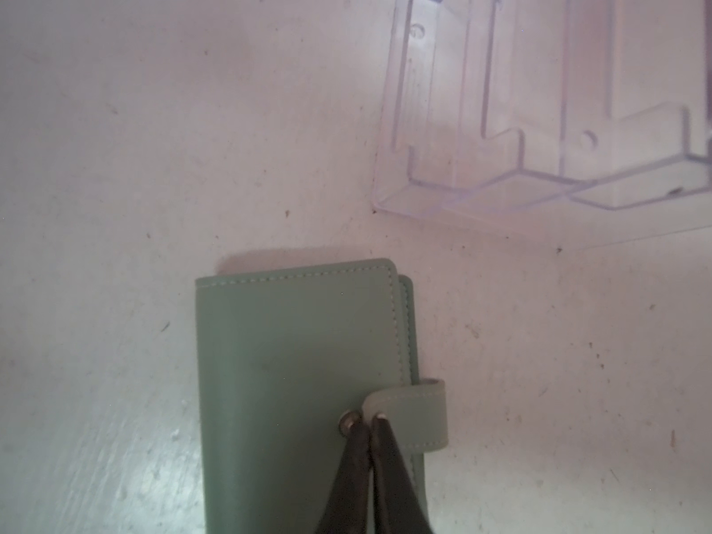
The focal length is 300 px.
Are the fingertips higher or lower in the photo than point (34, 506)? higher
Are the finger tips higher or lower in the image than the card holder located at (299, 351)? lower
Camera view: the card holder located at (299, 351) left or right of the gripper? left
